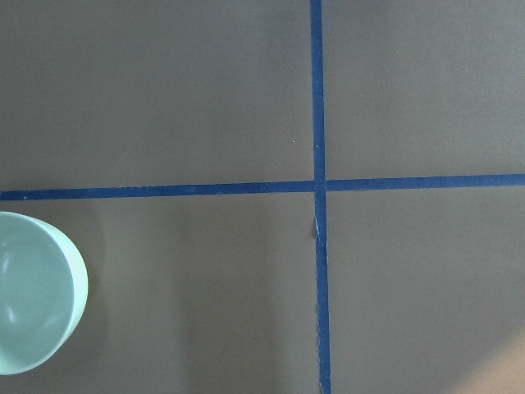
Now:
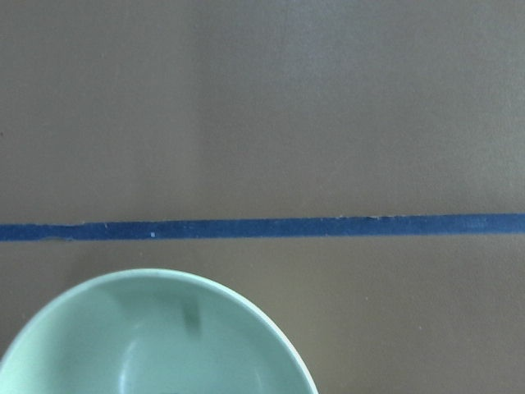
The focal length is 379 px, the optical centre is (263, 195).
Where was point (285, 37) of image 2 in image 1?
[93, 86]
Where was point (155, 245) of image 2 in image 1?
[25, 203]
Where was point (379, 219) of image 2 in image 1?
[140, 188]
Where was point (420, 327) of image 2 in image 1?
[160, 245]
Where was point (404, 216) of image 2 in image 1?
[153, 186]
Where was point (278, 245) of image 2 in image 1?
[89, 203]
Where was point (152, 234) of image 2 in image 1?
[24, 197]
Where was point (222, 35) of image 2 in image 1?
[59, 84]
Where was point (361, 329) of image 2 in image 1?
[131, 246]
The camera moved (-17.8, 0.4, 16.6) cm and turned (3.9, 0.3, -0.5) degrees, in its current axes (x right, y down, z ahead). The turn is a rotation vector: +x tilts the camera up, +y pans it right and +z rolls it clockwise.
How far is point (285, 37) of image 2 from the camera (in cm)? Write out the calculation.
Match in image 1: (93, 86)
Lens distortion: small
Without the rotation = (93, 86) rotated by (-3.9, -0.3, 0.5) degrees = (94, 112)
Parallax in x = 94 - 285 = -191 px
Pixels from centre = 94 - 263 = -169 px
Depth = (focal length × move right - pixels from centre × move ahead) / parallax = (379 × (-17.8) - (-169) × 16.6) / (-191) = (-6746.2 - (-2805.4)) / (-191) = -3940.8 / (-191) = 20.6 cm
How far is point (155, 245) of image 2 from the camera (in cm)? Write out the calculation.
Match in image 1: (25, 203)
Lens distortion: small
Without the rotation = (25, 203) rotated by (-3.9, -0.3, 0.5) degrees = (21, 227)
Parallax in x = 21 - 155 = -134 px
Pixels from centre = 21 - 263 = -242 px
Depth = (focal length × move right - pixels from centre × move ahead) / parallax = (379 × (-17.8) - (-242) × 16.6) / (-134) = (-6746.2 - (-4017.2)) / (-134) = -2729 / (-134) = 20.4 cm
